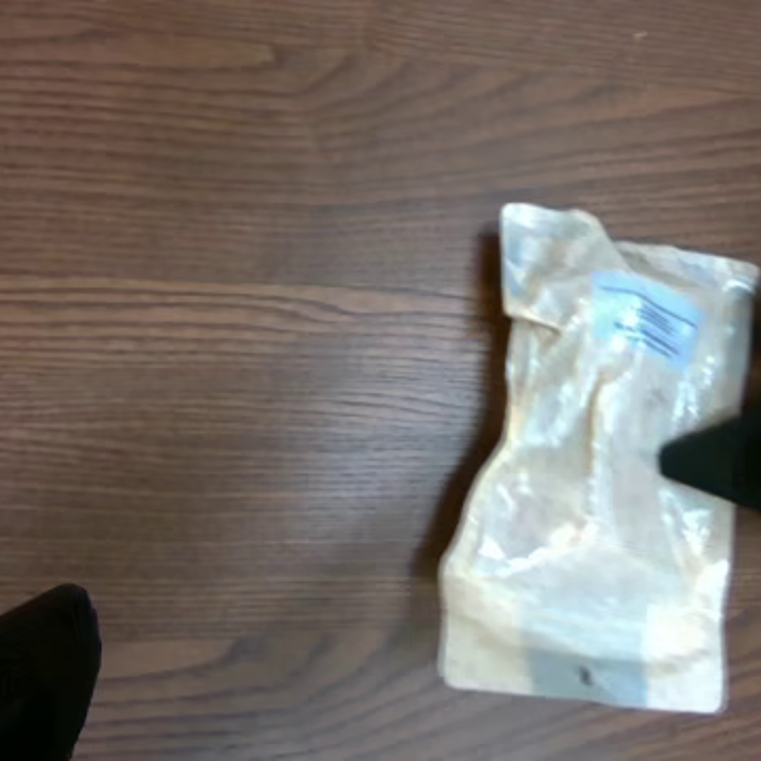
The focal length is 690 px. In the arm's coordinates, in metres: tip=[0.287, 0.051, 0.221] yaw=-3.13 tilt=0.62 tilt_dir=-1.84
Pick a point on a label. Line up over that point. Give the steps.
Label: at (647, 318)
Going straight down, the gripper lands at: (347, 521)
Error right in the image ≈ 0.133 m
Error up in the image ≈ 0.095 m
Image right, in the arm's axes = (cos(yaw), sin(yaw)) = (cos(-3.13), sin(-3.13)) = (-1.000, -0.012)
Image up, in the arm's axes = (-sin(yaw), cos(yaw)) = (0.012, -1.000)
Move = error right × image right + error up × image up = 0.133 × (-1.000, -0.012) + 0.095 × (0.012, -1.000) = (-0.132, -0.097) m
Goal = tip + move = (0.287, 0.051) + (-0.132, -0.097) = (0.155, -0.046) m
Length of the move = √((-0.132)² + (-0.097)²) = 0.164 m
Lined up before the move (within 0.02 m)? 0.164 ≥ 0.02, so no
